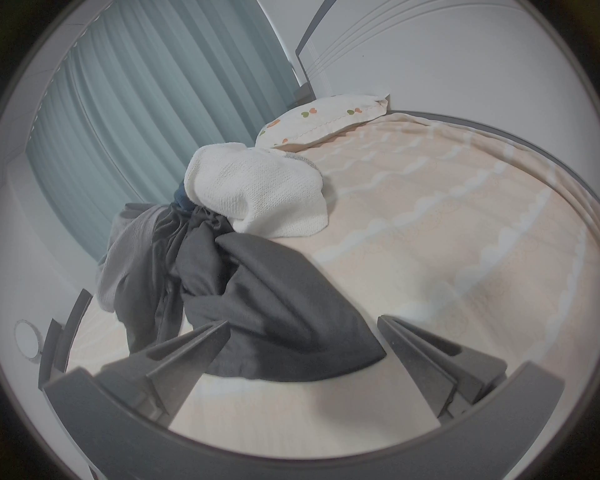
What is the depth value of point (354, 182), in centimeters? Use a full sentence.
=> Relative to the camera, point (354, 182) sits at a depth of 20.5 cm.
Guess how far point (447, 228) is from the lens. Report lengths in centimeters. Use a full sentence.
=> Point (447, 228) appears at a camera distance of 10.7 cm.
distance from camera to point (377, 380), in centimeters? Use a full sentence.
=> The estimated depth of point (377, 380) from the camera is 6.5 cm.
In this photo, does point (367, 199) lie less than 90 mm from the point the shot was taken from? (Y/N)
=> N
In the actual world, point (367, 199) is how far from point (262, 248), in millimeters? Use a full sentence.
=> From point (367, 199) to point (262, 248) it is 126 mm.
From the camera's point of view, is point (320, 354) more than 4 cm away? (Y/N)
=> Y
